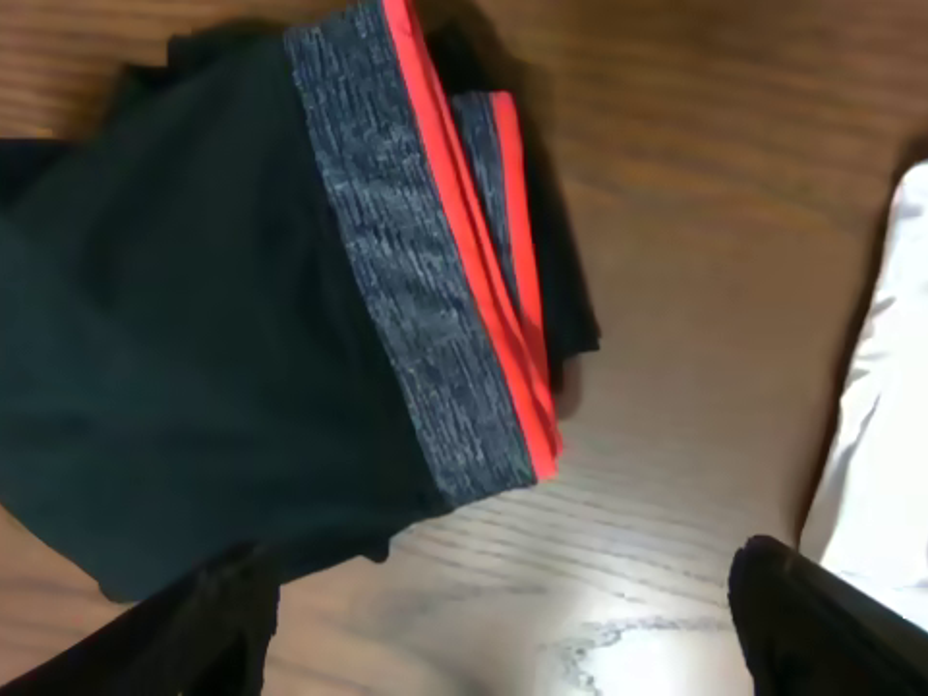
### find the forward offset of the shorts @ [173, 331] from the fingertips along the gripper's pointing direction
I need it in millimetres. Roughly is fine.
117 mm

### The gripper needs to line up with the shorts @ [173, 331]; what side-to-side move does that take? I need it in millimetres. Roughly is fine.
Left: 109 mm

